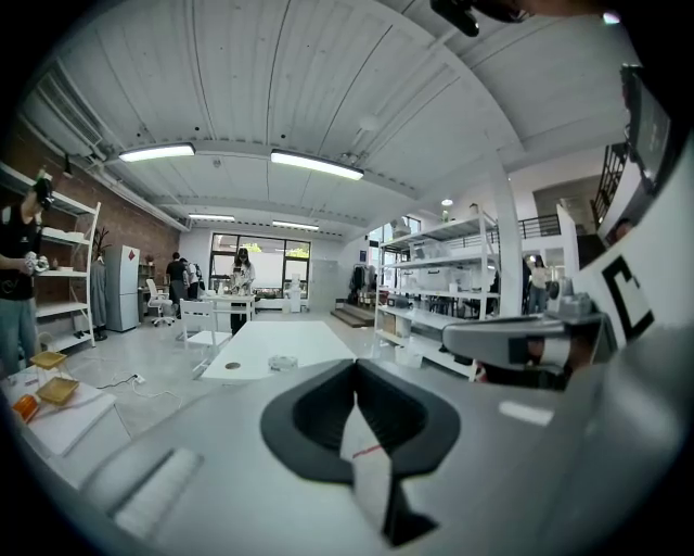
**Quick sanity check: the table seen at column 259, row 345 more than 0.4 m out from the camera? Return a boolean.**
true

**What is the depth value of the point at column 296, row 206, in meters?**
3.65 m

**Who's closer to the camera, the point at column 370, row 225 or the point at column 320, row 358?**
the point at column 320, row 358

